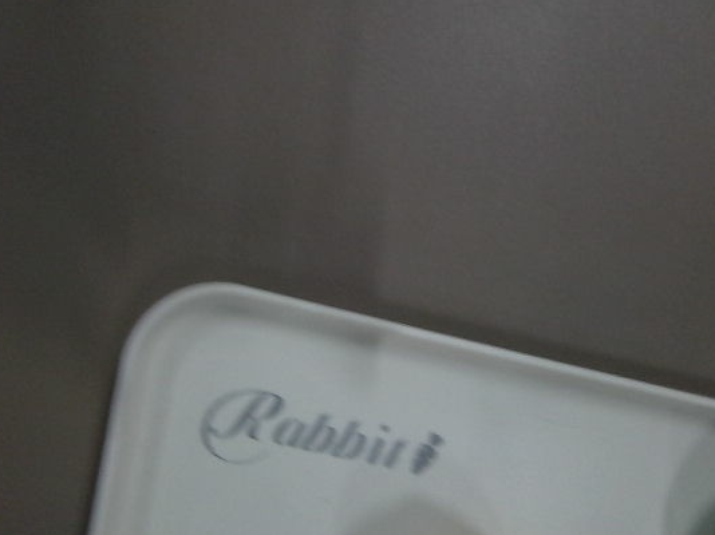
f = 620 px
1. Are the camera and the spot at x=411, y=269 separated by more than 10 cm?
Yes
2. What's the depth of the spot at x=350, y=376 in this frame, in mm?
The camera is 227 mm from the spot at x=350, y=376.
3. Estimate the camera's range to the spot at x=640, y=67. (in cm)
Approximately 24.4 cm.
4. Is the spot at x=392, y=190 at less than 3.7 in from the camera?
No
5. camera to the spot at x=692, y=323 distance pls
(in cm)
24.7 cm from the camera.
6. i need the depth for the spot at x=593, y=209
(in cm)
It's 24.2 cm away.
